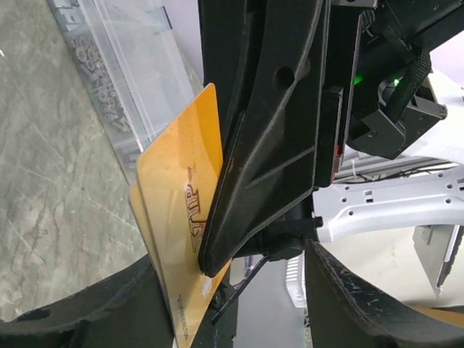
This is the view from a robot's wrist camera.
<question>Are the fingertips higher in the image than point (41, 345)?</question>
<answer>yes</answer>
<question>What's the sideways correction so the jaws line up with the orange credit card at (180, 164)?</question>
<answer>1.9 cm to the left</answer>
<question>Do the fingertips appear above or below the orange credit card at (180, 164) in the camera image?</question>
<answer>below</answer>
